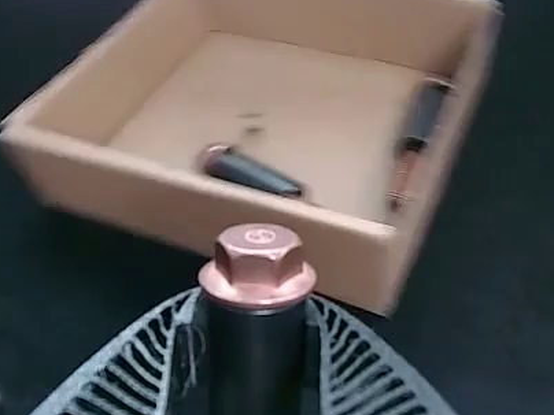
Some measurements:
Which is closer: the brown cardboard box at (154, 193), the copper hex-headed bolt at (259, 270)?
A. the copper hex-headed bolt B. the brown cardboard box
A
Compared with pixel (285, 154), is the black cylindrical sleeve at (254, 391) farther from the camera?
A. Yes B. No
B
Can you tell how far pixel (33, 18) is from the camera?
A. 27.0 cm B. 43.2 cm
B
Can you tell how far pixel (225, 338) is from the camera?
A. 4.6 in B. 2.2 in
A
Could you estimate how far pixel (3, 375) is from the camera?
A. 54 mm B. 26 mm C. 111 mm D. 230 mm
D
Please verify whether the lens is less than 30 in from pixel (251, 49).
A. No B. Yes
B
